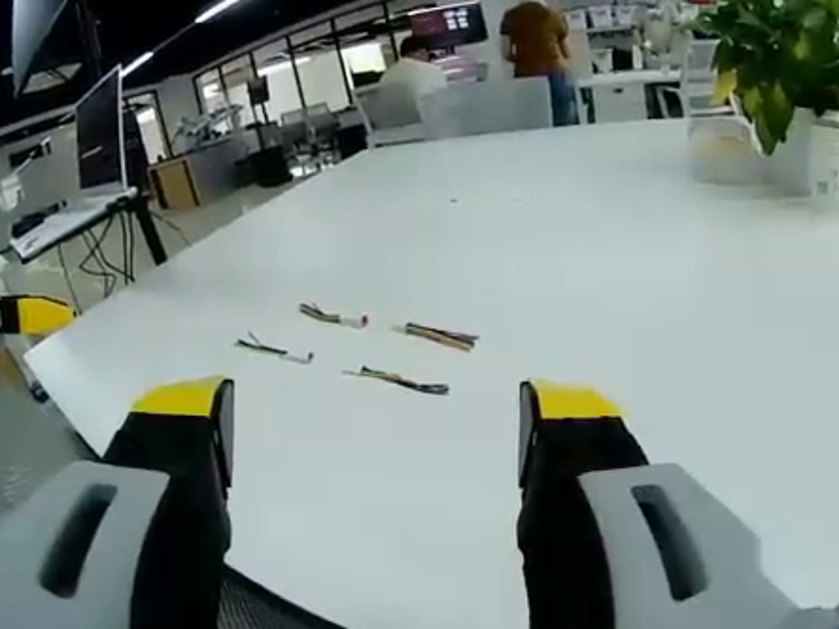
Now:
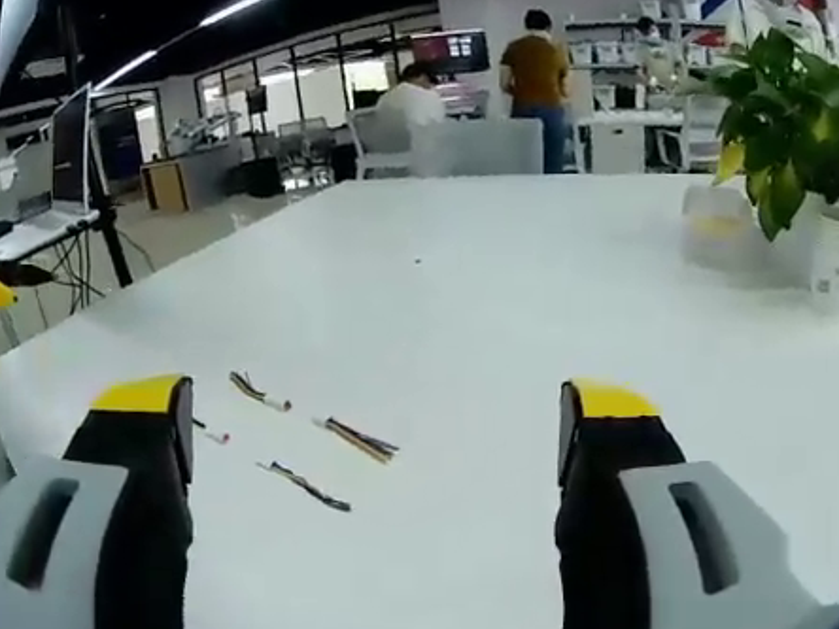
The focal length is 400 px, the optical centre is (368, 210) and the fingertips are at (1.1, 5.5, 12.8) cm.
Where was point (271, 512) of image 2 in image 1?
[363, 412]
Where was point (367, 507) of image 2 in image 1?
[460, 389]
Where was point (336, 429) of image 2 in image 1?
[417, 331]
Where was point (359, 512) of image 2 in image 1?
[454, 395]
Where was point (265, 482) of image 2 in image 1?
[355, 385]
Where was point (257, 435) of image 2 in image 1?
[340, 349]
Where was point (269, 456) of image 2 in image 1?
[356, 363]
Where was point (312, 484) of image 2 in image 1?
[405, 377]
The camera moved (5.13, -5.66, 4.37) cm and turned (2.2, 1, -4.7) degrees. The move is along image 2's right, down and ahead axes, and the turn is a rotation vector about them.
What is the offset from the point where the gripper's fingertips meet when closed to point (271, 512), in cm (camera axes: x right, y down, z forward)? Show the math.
Match in image 1: (363, 412)
Lens distortion: too large to triangulate
Estimated depth ≈ 21.3 cm
Right of the camera ≈ -6.8 cm
Down from the camera ≈ 21.1 cm
From the fingertips = (right, down, depth) − fingertips = (-6.8, 21.1, 21.3) − (1.1, 5.5, 12.8) = (-7.9, 15.6, 8.5) cm
Between the fingers? no
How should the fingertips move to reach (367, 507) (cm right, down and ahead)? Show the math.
Match in image 1: (460, 389)
Lens distortion: too large to triangulate
Estimated depth ≈ 21.5 cm
Right of the camera ≈ -0.1 cm
Down from the camera ≈ 20.0 cm
From the fingertips = (right, down, depth) − fingertips = (-0.1, 20.0, 21.5) − (1.1, 5.5, 12.8) = (-1.2, 14.5, 8.7) cm
Between the fingers? no
